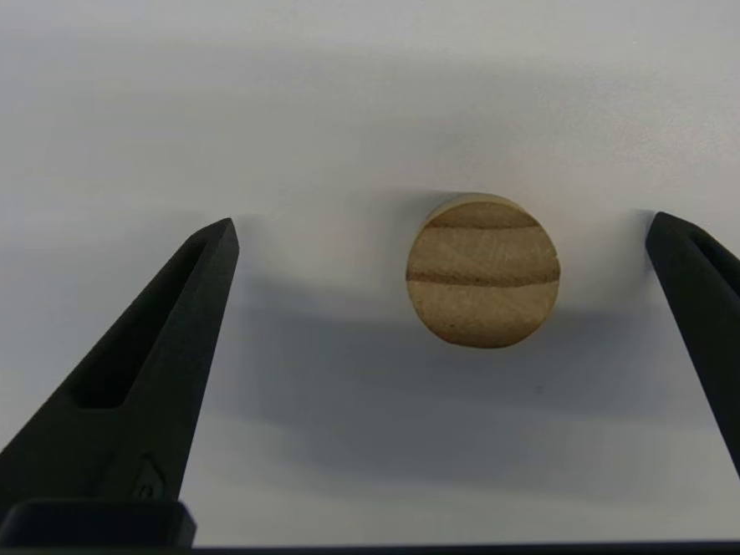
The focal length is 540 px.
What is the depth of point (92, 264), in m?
0.149
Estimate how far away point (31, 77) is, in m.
0.139
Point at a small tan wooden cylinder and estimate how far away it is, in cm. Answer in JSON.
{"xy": [482, 271], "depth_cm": 11.1}
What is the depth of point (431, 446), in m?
0.148
